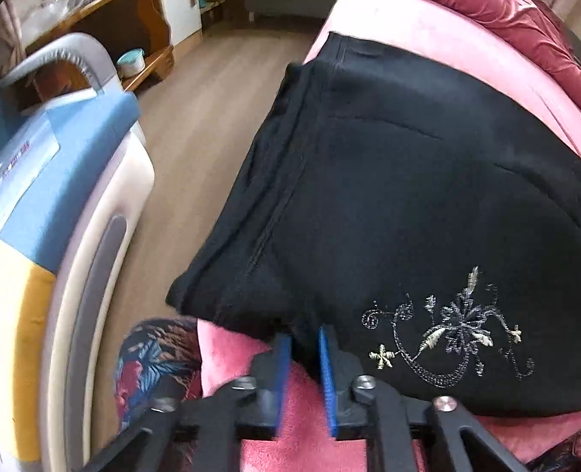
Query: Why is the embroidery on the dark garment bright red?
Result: It isn't red; the embroidery is a pale, silvery colour.
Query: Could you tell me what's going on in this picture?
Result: A gripper with two dark fingers is at the edge of a black embroidered garment laid out on pink fabric, with a wood-look floor and other furnishings to the left.
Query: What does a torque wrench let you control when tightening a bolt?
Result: How much torque is applied.
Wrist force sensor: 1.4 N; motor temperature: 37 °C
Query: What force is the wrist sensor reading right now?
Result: The wrist force sensor reads 1.4 N.
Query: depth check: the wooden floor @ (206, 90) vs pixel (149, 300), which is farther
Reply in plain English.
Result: the wooden floor @ (206, 90)
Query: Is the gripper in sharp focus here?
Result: No, it looks a bit blurry.
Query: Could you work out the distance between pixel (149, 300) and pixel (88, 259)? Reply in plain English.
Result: I get 210 millimetres.
